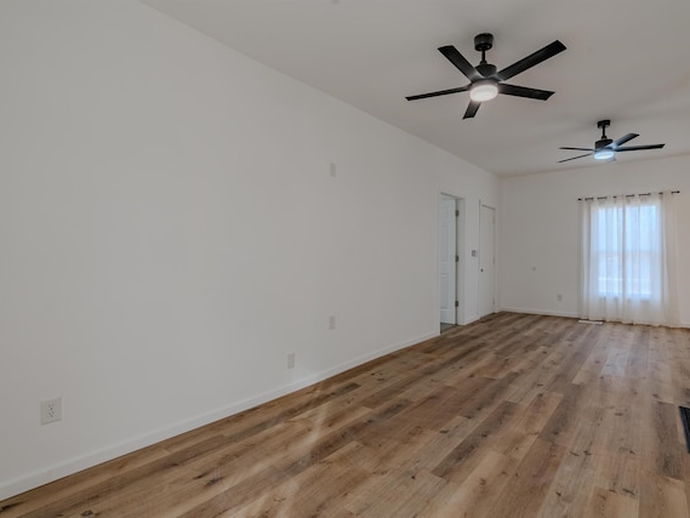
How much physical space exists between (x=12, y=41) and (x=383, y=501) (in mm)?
2933

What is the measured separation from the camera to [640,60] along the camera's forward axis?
284 centimetres

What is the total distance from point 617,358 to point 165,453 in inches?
183

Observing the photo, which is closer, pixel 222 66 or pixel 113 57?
pixel 113 57

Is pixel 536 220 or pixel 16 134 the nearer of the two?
pixel 16 134

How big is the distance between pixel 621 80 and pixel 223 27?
333cm

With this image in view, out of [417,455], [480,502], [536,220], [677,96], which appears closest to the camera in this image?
[480,502]

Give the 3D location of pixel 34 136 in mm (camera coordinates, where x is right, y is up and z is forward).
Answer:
(-1598, 632, 1998)

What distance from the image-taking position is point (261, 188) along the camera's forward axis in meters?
3.05

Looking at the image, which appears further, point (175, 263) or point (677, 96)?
point (677, 96)

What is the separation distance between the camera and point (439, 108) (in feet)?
12.8

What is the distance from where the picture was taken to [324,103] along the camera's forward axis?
3606mm

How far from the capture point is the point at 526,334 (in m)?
5.43

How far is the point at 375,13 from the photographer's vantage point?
2.38 metres

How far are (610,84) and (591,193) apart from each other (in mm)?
3797

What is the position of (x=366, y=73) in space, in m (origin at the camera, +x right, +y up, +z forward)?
(0.19, 1.59, 3.19)

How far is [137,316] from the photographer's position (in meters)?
2.38

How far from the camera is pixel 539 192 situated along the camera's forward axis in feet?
23.3

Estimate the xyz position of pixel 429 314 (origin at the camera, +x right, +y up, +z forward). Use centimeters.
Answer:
(120, -78, 519)

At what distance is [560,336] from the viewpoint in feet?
17.2

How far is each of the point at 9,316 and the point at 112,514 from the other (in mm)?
1095

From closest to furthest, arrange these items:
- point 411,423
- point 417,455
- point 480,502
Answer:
point 480,502 → point 417,455 → point 411,423

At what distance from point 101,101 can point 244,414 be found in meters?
2.28
